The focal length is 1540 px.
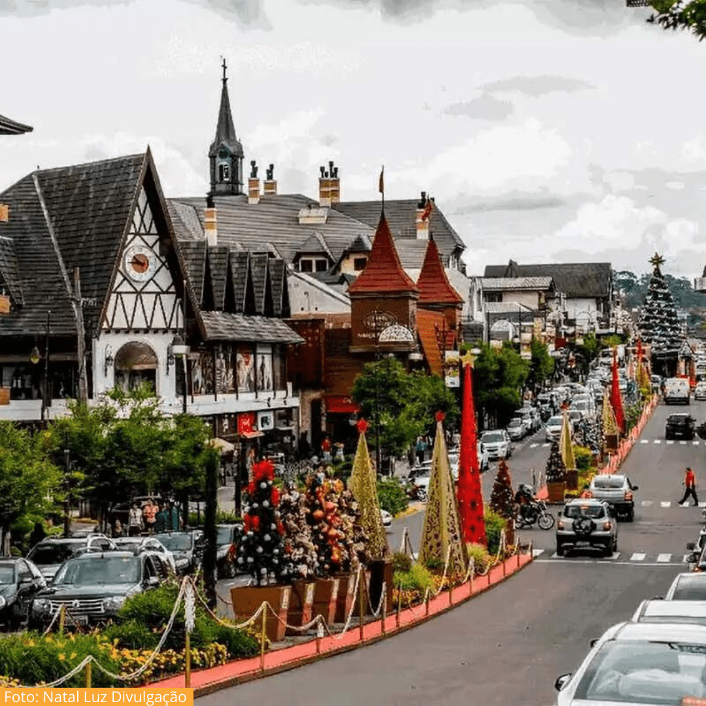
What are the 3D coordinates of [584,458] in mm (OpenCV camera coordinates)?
(9809, 4481, 65312)

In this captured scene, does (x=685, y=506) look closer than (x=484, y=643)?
No

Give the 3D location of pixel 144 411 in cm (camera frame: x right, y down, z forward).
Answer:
(-611, 171, 4500)

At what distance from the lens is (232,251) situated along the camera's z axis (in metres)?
73.3

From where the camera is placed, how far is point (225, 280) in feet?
230

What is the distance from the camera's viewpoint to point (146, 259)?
198ft

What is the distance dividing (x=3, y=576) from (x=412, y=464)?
1822 inches

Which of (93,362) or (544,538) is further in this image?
(93,362)

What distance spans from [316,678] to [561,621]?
27.2 feet

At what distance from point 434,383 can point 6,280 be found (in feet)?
86.7

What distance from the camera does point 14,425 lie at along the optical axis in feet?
129

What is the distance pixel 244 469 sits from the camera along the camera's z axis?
6731 cm

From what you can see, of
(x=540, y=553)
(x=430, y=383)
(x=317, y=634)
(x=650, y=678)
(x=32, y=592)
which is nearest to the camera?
(x=650, y=678)

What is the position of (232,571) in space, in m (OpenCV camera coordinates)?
(-2.79, 5.05, 35.56)

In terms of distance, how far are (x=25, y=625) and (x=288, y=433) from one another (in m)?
51.0

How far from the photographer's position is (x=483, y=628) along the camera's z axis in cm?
2545

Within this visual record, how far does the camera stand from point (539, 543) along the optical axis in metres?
44.5

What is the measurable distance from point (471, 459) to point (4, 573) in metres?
12.9

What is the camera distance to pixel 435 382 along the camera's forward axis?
256ft

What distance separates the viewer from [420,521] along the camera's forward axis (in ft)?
169

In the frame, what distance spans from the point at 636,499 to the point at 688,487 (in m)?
3.83

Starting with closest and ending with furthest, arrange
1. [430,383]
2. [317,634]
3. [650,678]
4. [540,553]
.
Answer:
[650,678]
[317,634]
[540,553]
[430,383]

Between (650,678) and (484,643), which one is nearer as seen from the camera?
(650,678)
